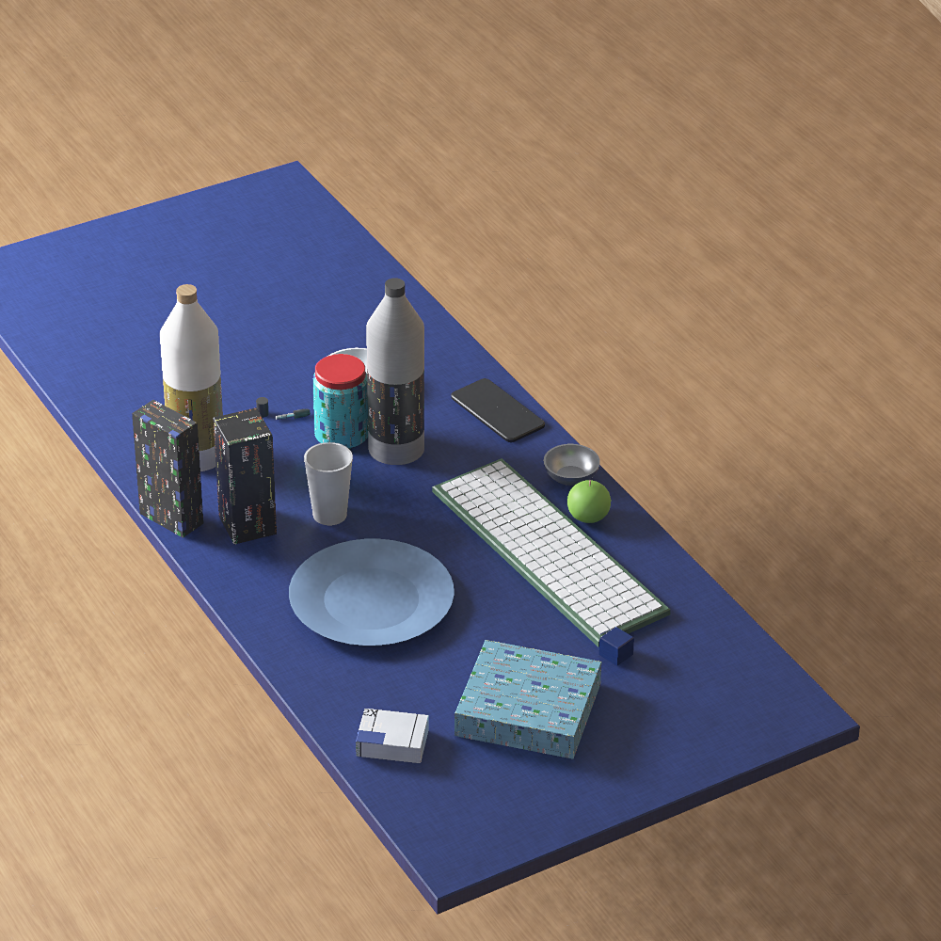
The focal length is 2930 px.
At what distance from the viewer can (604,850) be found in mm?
5042

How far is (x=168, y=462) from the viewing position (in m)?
4.347

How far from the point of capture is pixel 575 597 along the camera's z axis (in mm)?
4296

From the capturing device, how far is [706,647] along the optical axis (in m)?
4.232

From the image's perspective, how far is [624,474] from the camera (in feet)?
19.268

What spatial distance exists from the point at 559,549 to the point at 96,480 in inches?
67.30

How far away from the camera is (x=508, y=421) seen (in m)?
4.645

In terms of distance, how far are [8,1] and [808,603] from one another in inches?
115.76

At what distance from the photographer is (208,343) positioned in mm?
4417

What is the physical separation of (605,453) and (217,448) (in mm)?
1694

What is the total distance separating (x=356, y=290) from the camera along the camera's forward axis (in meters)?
4.946

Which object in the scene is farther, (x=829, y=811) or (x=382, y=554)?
(x=829, y=811)

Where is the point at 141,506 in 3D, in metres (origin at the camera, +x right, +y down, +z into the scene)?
(-0.499, 0.055, 4.452)

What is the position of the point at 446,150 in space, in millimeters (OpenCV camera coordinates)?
(-56, -748, 6842)

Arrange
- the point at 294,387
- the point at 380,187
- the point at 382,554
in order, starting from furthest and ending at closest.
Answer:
the point at 380,187, the point at 294,387, the point at 382,554

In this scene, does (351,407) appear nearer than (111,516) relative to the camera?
Yes

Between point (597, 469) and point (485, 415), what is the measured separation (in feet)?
0.789

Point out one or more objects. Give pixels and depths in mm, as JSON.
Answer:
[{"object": "block", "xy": [616, 645], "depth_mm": 4180}, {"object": "box", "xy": [392, 735], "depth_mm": 4039}]
